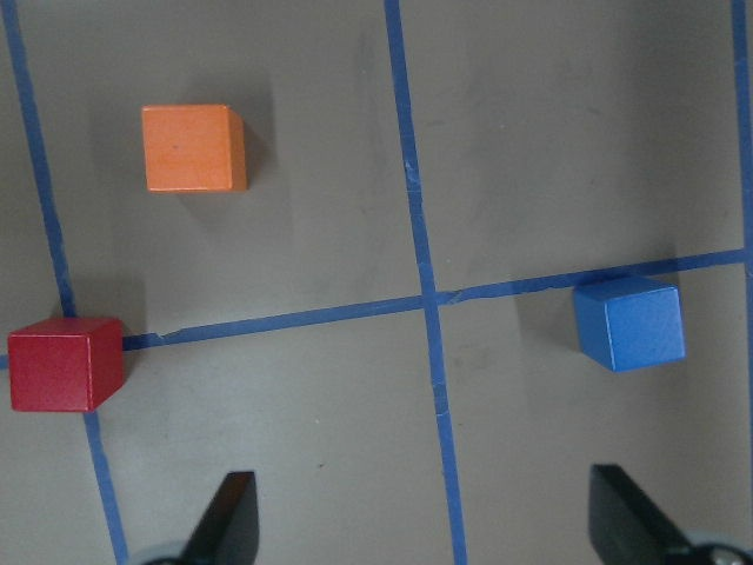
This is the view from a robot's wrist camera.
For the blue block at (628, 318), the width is 0.06 m.
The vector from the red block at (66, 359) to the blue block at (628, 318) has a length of 0.35 m.
